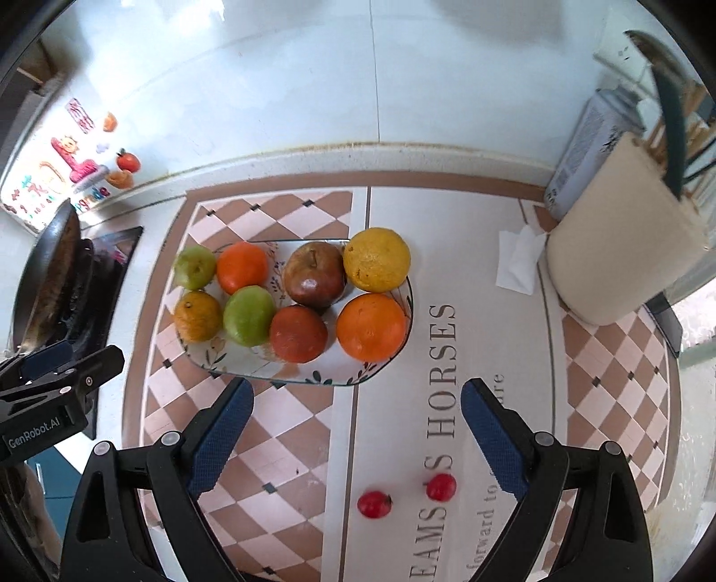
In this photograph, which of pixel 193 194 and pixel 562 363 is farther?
pixel 193 194

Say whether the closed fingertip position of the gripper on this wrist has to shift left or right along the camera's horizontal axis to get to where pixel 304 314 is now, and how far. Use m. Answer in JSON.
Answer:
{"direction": "left", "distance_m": 0.047}

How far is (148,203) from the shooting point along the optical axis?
0.420 metres

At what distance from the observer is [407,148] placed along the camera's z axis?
33.6 cm

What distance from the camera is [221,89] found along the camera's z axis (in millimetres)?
242

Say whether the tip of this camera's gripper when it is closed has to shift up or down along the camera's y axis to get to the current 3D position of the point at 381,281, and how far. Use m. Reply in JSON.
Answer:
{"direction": "up", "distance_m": 0.056}

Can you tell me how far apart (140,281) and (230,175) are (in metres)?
0.230

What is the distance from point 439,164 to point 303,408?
365 mm

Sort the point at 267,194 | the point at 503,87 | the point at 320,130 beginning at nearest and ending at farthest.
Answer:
the point at 503,87
the point at 320,130
the point at 267,194

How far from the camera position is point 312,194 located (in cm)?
37.1

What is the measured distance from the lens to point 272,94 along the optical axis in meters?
0.262

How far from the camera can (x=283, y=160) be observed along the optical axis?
1.186 feet

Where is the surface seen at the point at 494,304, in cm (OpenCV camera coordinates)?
(15.8, 0.1, 28.9)

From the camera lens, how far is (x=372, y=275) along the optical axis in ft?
0.779

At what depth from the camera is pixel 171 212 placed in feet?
1.314

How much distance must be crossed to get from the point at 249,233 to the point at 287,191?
0.086 m

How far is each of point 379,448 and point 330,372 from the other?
0.092 meters

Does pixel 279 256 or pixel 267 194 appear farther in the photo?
pixel 267 194

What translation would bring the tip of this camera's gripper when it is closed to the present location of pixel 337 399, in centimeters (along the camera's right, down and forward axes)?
(-2.0, 6.0, 13.9)

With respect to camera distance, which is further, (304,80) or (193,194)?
(193,194)

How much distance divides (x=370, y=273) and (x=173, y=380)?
280 mm

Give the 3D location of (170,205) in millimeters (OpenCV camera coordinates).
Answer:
(-349, -185, 410)

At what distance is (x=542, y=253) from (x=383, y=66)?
1.002 ft

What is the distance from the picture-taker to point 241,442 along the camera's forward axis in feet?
0.844

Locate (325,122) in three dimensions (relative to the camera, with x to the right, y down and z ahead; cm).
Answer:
(-4.1, -24.2, 31.0)

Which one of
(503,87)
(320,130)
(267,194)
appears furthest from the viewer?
(267,194)

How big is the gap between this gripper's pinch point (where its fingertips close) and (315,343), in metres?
0.120
